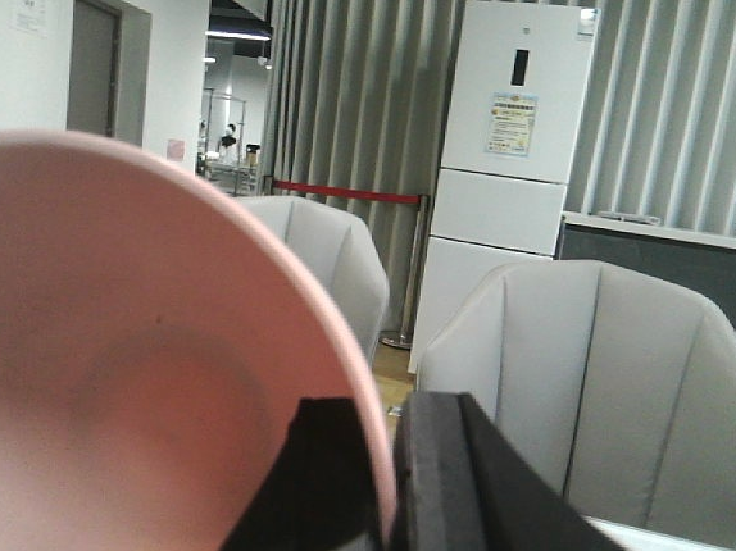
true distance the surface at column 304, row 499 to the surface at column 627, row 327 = 0.963 m
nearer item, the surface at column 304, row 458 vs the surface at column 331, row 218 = the surface at column 304, row 458
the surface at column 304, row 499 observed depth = 0.086 m
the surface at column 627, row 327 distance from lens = 0.959 m
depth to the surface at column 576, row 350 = 0.981 m
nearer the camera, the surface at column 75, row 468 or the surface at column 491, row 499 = the surface at column 491, row 499
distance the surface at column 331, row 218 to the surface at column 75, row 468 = 1.362 m
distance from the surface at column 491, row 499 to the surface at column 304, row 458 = 0.029 m
